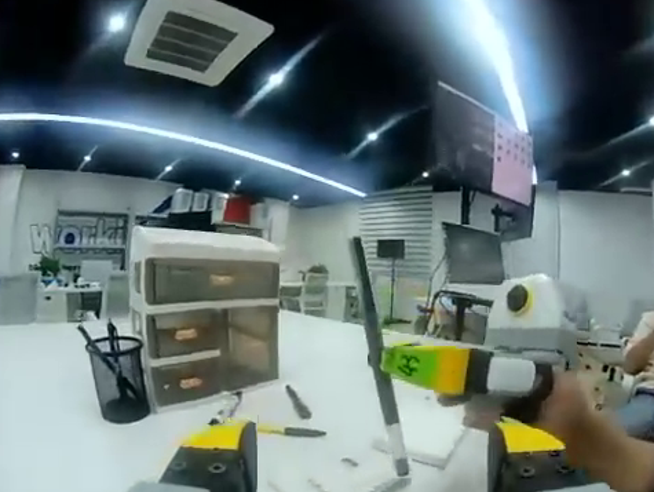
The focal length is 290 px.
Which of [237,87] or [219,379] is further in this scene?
[237,87]

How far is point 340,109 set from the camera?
3146mm

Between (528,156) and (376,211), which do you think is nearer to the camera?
(528,156)

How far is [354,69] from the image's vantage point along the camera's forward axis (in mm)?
2402

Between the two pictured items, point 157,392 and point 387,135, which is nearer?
point 157,392

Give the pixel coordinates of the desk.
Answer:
[10, 447]

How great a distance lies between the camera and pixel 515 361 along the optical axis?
0.13m

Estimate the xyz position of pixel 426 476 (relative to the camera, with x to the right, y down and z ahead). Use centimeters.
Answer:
(8.8, 21.9, 20.2)

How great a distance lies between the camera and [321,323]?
1019 millimetres

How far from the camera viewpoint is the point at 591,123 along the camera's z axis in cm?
202.4

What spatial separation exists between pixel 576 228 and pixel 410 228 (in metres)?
2.95

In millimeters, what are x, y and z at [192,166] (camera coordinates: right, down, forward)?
(-2400, -1452, 4616)

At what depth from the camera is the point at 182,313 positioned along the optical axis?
0.35 metres

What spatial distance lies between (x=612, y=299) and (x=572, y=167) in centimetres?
212.2

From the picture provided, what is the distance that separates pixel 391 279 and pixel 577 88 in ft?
13.87

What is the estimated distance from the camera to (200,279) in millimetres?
371

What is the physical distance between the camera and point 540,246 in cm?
367.4

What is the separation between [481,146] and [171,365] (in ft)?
3.49
